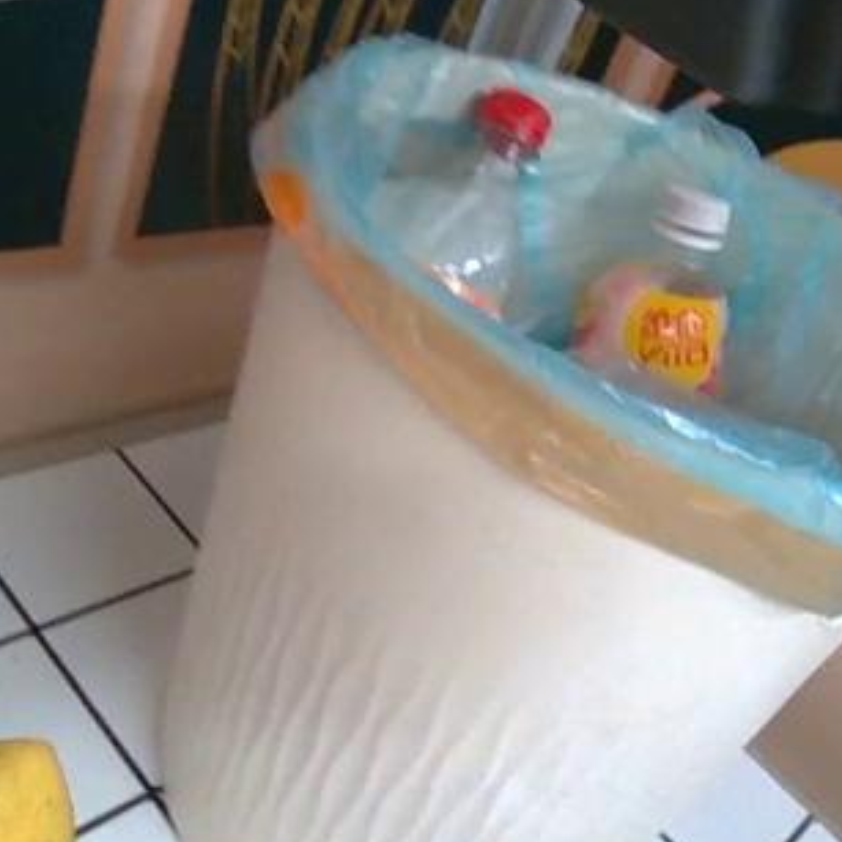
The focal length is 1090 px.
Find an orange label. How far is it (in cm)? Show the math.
Location: (673, 333)
Edge pixels: (622, 332), (720, 346)
Apparent size = sqrt((720 - 622)^2 + (346 - 332)^2) = 99 px
Physical size ≈ 4.3 cm
Depth = focal length * physical size / apparent size = 1090 * 4.3 / 99 = 47.3 cm
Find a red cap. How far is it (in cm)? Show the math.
Location: (508, 113)
Edge pixels: (477, 101), (551, 131)
Apparent size = sqrt((551 - 477)^2 + (131 - 101)^2) = 80 px
Physical size ≈ 3.2 cm
Depth = focal length * physical size / apparent size = 1090 * 3.2 / 80 = 43.6 cm
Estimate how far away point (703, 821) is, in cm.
56.6
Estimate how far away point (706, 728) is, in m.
0.341
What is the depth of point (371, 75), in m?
0.375
